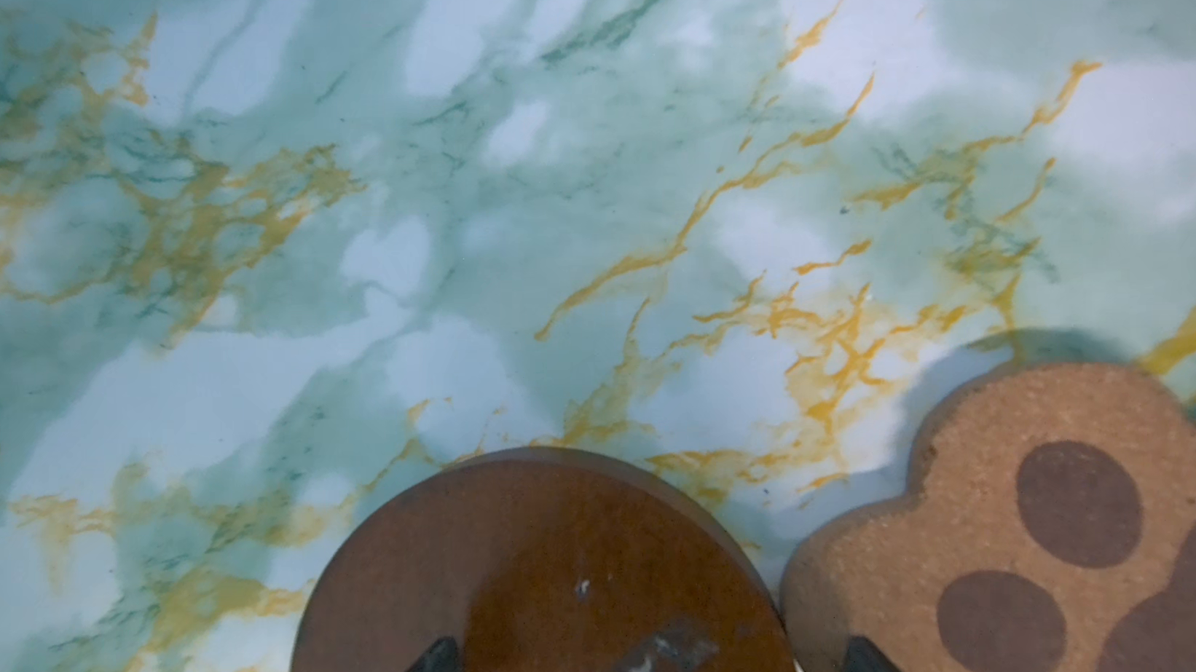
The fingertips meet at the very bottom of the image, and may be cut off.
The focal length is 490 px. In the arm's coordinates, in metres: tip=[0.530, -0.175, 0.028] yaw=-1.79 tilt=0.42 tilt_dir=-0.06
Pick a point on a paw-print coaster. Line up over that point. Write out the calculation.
Paw-print coaster: pixel (1052, 582)
Spot straight below the gripper: (640, 658)
Offset right in the image ≈ 0.079 m
Offset up in the image ≈ 0.016 m
Image right, in the arm's axes = (cos(yaw), sin(yaw)) = (cos(-1.79), sin(-1.79)) = (-0.217, -0.976)
Image up, in the arm's axes = (-sin(yaw), cos(yaw)) = (0.976, -0.217)
Move = offset right × image right + offset up × image up = 0.079 × (-0.217, -0.976) + 0.016 × (0.976, -0.217) = (-0.002, -0.081) m
Goal = tip + move = (0.530, -0.175) + (-0.002, -0.081) = (0.528, -0.256) m
Distance to move = √((-0.002)² + (-0.081)²) = 0.081 m
Lined up before the move (within 0.02 m)? 0.081 ≥ 0.02, so no
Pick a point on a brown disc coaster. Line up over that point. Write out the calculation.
Brown disc coaster: pixel (584, 566)
Spot straight below the gripper: (640, 658)
Offset right in the image ≈ -0.011 m
Offset up in the image ≈ 0.018 m
Image right, in the arm's axes = (cos(yaw), sin(yaw)) = (cos(-1.79), sin(-1.79)) = (-0.217, -0.976)
Image up, in the arm's axes = (-sin(yaw), cos(yaw)) = (0.976, -0.217)
Move = offset right × image right + offset up × image up = -0.011 × (-0.217, -0.976) + 0.018 × (0.976, -0.217) = (0.020, 0.007) m
Goal = tip + move = (0.530, -0.175) + (0.020, 0.007) = (0.550, -0.168) m
Distance to move = √(0.020² + 0.007²) = 0.021 m
Lined up before the move (within 0.02 m)? 0.021 ≥ 0.02, so no
